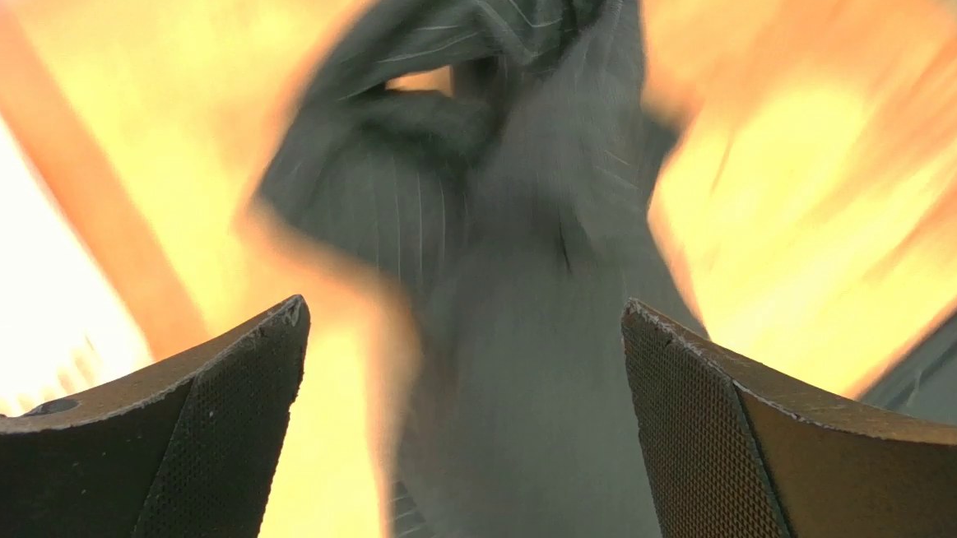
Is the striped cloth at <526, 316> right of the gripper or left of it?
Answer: Right
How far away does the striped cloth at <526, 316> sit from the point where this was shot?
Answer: 0.400 m
